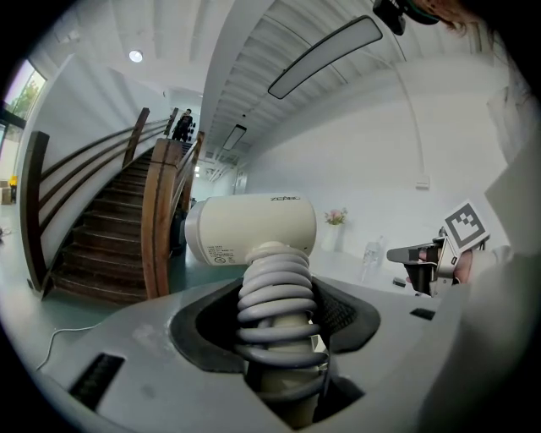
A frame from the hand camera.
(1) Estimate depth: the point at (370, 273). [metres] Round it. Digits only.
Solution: 0.55
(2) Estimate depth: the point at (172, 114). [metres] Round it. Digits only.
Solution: 2.94
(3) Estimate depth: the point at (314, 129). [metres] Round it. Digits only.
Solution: 1.33
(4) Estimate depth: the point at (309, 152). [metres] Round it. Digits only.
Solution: 1.36
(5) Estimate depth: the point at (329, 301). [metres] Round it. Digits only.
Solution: 0.07
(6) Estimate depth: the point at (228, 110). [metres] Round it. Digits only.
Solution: 1.81
